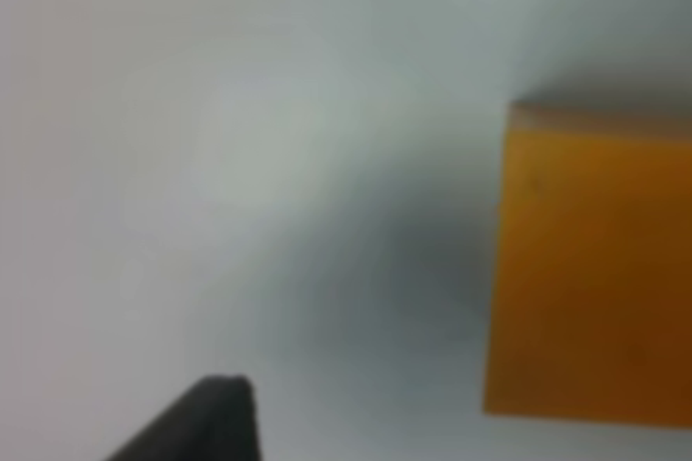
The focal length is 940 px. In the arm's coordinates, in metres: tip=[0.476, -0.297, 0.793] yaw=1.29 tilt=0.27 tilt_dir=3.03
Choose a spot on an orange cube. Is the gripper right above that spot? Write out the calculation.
Orange cube: pixel (639, 276)
Going straight down, the gripper lands at: (524, 389)
Gap right in the image ≈ 0.016 m
Gap up in the image ≈ 0.016 m
Image right, in the arm's axes = (cos(yaw), sin(yaw)) = (cos(1.29), sin(1.29)) = (0.277, 0.961)
Image up, in the arm's axes = (-sin(yaw), cos(yaw)) = (-0.961, 0.277)
Move = gap right × image right + gap up × image up = 0.016 × (0.277, 0.961) + 0.016 × (-0.961, 0.277) = (-0.011, 0.020) m
Target = tip + move = (0.476, -0.297) + (-0.011, 0.020) = (0.465, -0.277) m
Length of the move = √((-0.011)² + 0.020²) = 0.023 m
Lined up (within 0.02 m)? 0.023 ≥ 0.02, so no
